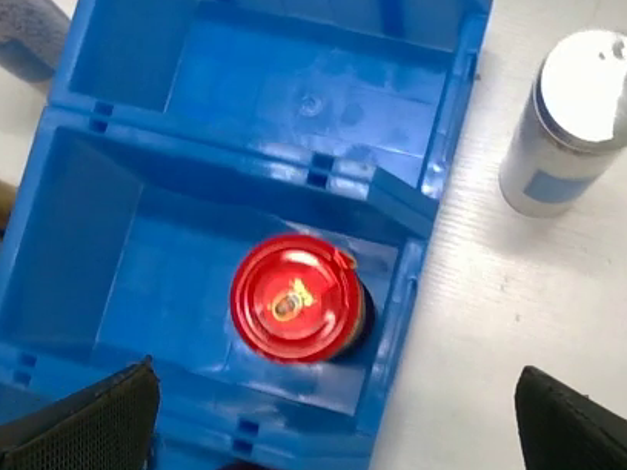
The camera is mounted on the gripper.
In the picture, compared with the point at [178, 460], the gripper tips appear higher.
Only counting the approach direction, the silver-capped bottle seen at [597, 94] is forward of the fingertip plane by 0.177 meters.
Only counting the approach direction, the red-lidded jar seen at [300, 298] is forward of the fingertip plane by 0.112 meters.
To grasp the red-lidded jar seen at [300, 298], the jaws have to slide left.
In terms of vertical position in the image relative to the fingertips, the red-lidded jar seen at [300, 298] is further up.
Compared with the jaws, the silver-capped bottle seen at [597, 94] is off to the right.
